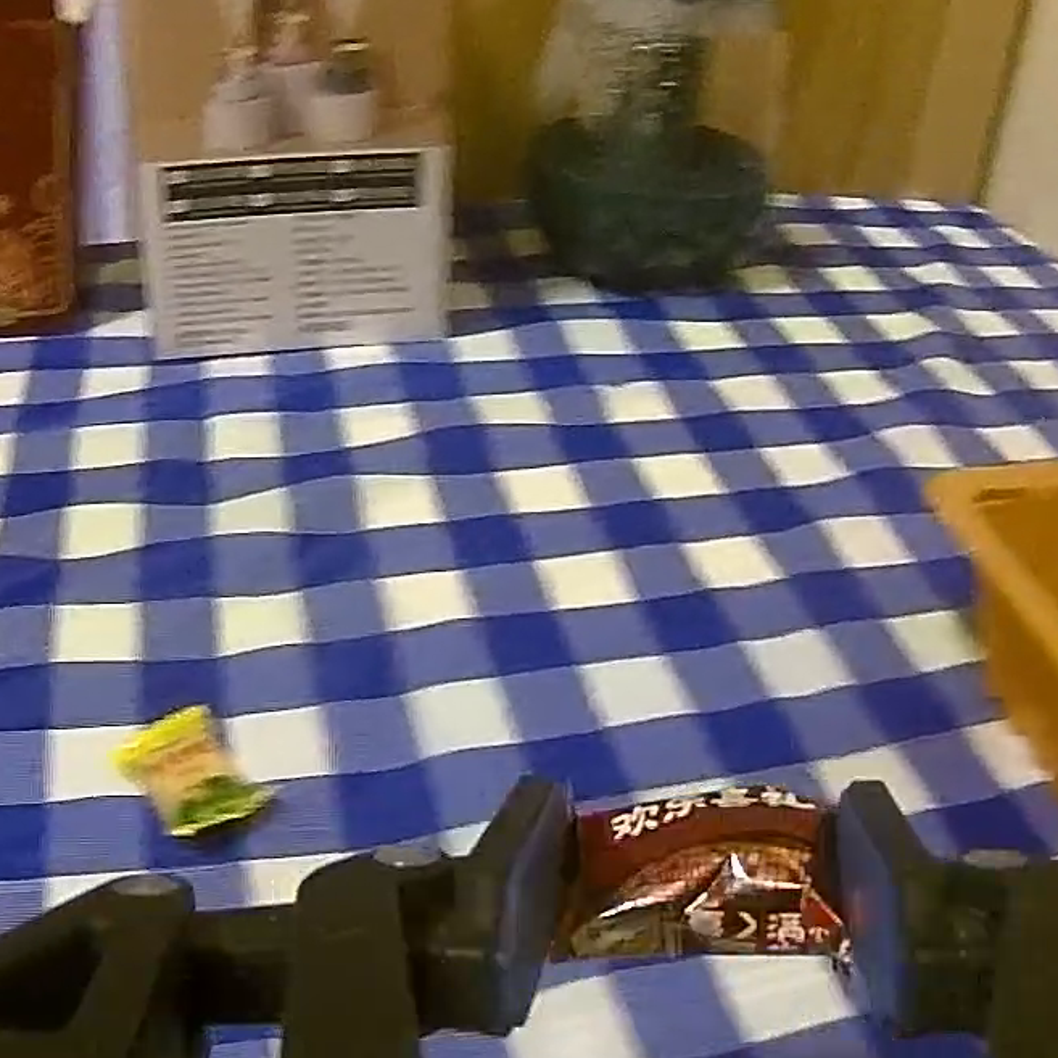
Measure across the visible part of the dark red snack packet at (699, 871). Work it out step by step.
Real size ≈ 2.0 cm
Opposite edges: (699, 793), (701, 954)
Size in pixels = √((701 − 699)² + (954 − 793)²) = 161 px
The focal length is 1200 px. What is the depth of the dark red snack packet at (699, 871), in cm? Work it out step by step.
Distance = focal length × real size ÷ size in pixels = 1200 × 2.0 ÷ 161 = 14.9 cm
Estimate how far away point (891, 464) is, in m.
0.499
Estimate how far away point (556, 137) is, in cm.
57.1
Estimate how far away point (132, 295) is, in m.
0.532
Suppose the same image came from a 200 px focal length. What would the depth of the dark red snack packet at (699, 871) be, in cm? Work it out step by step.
Distance = focal length × real size ÷ size in pixels = 200 × 2.0 ÷ 161 = 2.5 cm
